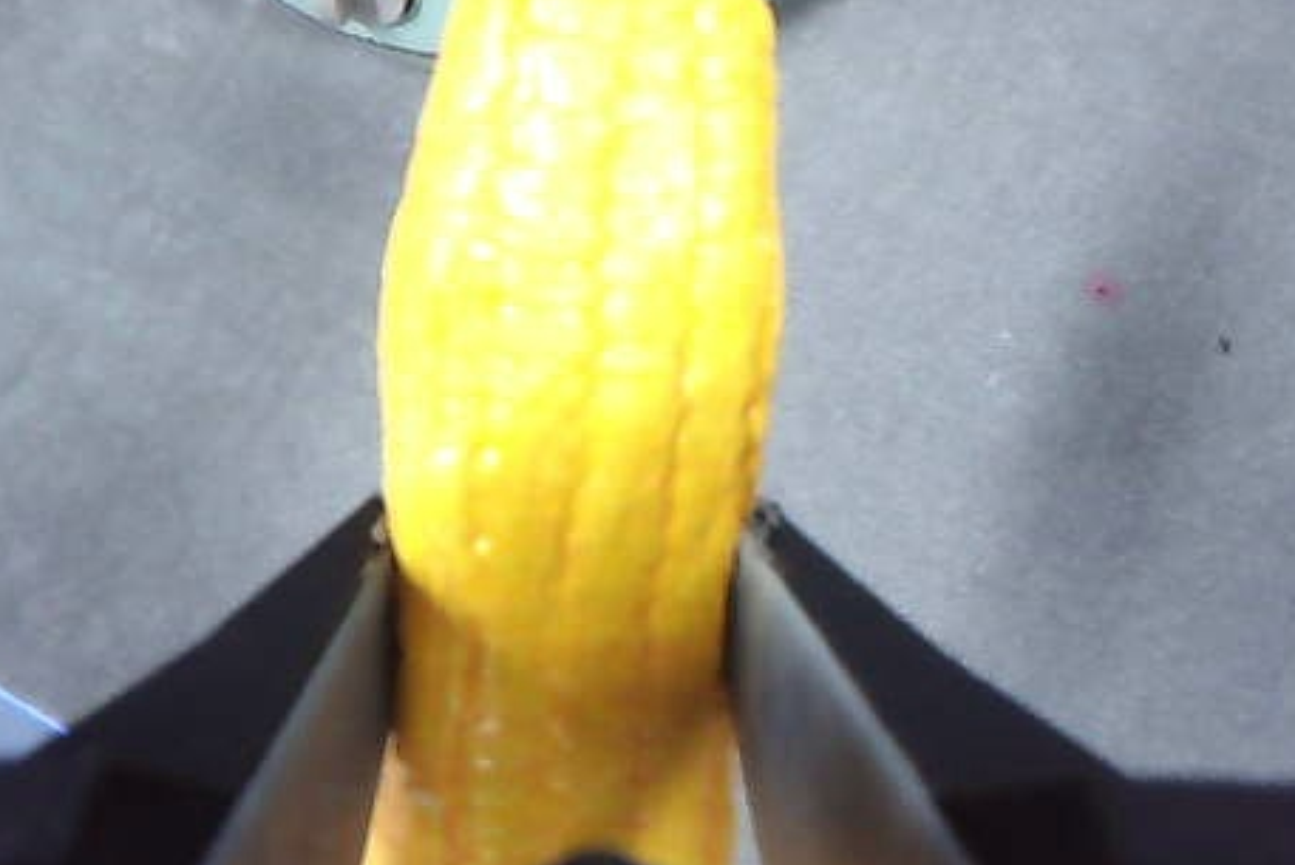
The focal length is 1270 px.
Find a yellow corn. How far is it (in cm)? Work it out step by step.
Pixel: (579, 276)
Endpoints: (382, 391), (767, 412)
Apparent span = sqrt((767 - 382)^2 + (412 - 391)^2) = 386 px
Actual span ≈ 3.4 cm
Distance from the camera = focal length * actual span / apparent span = 1270 * 3.4 / 386 = 11.2 cm
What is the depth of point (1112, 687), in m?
0.35
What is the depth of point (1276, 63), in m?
0.41
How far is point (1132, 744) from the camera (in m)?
0.34
